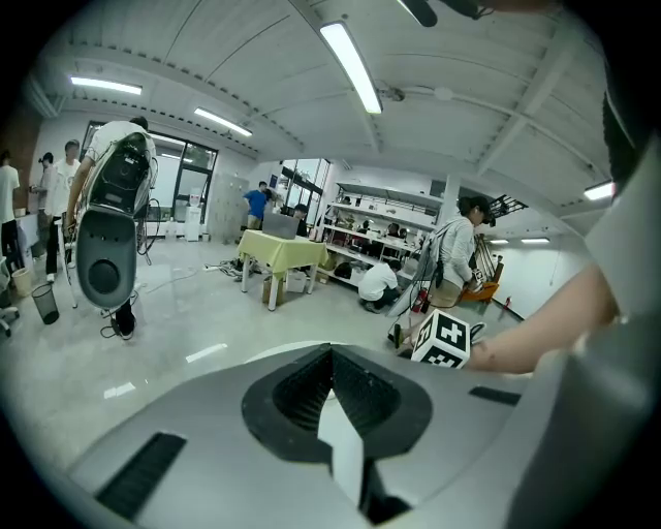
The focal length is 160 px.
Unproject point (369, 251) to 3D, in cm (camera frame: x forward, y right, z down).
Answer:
(315.0, 82.8, -31.7)

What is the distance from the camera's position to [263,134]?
2.770 m

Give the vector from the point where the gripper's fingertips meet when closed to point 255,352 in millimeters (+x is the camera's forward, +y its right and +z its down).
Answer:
(947, -575, 612)

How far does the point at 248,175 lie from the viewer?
13.111 ft

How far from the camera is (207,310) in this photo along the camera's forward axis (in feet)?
4.205

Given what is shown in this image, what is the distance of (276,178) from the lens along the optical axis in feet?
15.762

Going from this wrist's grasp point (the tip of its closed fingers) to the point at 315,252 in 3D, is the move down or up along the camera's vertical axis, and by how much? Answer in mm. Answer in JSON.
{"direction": "up", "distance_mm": 228}

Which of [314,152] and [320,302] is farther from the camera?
[314,152]

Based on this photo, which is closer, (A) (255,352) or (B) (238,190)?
(A) (255,352)

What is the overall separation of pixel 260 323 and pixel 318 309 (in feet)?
2.411

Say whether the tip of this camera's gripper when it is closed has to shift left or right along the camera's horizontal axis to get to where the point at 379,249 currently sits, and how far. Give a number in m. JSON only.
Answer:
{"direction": "right", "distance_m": 0.992}

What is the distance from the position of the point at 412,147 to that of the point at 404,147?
0.154m

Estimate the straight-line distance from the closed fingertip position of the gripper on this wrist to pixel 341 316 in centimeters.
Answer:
183.5

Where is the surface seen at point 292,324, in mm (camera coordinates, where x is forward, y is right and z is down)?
(1493, -363, 582)

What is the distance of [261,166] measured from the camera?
4238 mm

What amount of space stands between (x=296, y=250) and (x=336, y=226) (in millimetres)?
1340

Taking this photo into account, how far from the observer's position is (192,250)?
101.18 inches

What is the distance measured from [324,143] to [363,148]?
0.864 metres

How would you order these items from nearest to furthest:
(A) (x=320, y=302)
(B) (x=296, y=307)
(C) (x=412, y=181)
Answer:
(B) (x=296, y=307) → (A) (x=320, y=302) → (C) (x=412, y=181)

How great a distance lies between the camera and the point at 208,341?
0.982 metres

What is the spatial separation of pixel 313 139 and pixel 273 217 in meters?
2.596

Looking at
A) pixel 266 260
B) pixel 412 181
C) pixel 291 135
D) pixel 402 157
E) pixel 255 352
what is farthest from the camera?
pixel 412 181

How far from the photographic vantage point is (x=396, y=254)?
2.906 m

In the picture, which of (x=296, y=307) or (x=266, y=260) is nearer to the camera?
(x=266, y=260)

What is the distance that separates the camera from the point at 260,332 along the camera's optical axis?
4.183 ft

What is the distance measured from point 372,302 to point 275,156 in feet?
14.431

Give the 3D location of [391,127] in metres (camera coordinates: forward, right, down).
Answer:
(1.840, 0.971, -2.155)
